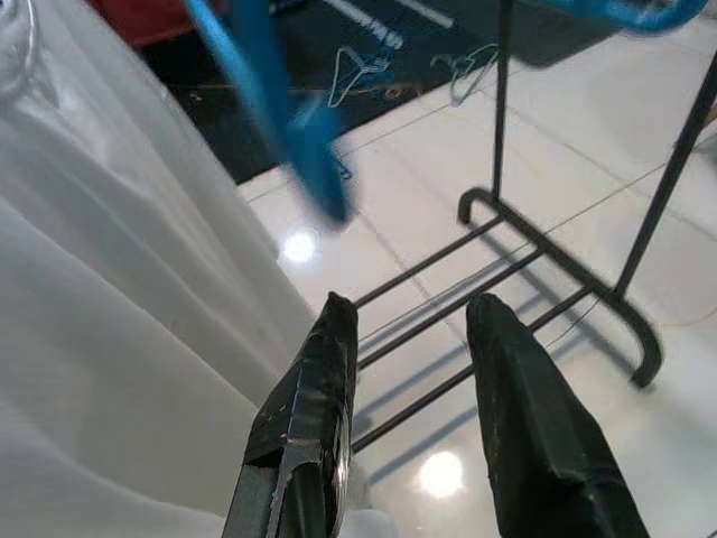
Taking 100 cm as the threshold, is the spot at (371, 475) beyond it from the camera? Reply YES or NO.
NO
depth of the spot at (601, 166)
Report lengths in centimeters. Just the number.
101.2
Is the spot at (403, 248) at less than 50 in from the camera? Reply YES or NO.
YES
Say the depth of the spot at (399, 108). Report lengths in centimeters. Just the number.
122.9
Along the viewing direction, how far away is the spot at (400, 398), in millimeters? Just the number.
789
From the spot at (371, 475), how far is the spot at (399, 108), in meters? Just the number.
0.918
